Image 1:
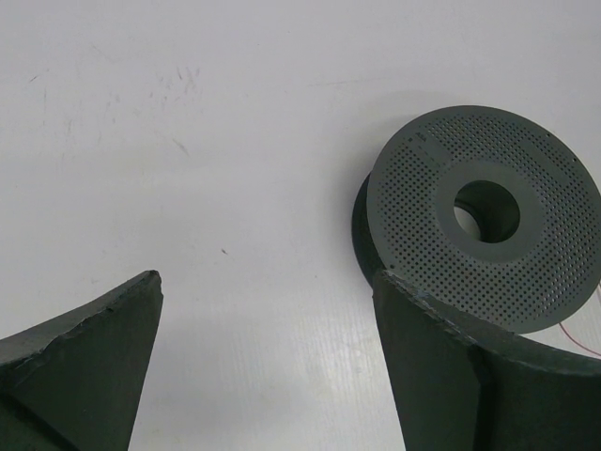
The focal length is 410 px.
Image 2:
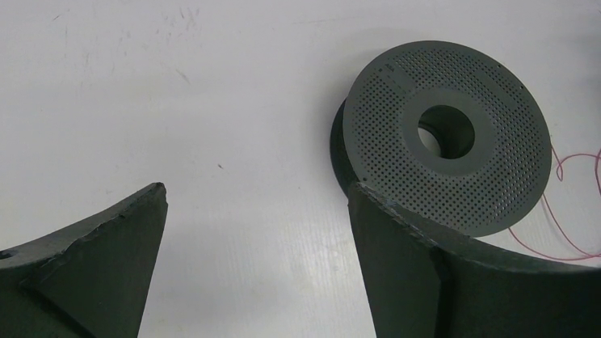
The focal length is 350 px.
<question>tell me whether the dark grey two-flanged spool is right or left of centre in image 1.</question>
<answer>right</answer>
